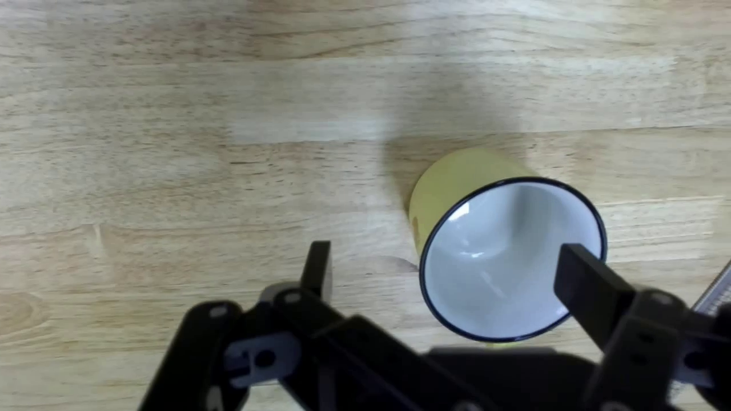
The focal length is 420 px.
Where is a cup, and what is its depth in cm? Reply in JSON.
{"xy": [495, 216], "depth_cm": 29.1}
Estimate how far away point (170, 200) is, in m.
0.28
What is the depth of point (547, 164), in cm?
28.4
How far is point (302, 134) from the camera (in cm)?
27.0
